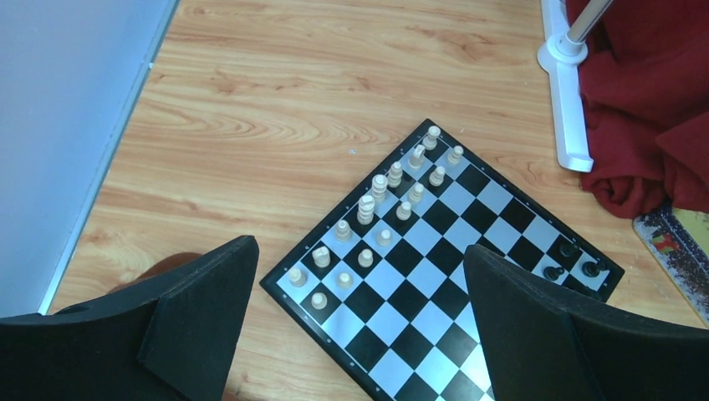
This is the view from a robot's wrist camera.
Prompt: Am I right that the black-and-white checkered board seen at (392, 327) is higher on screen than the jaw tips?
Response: No.

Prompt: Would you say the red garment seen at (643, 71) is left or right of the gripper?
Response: Right.

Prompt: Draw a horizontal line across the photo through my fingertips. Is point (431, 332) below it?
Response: Yes.

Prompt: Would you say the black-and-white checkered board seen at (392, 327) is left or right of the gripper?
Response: Right.

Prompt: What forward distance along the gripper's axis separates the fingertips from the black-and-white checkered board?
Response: Roughly 0.056 m.

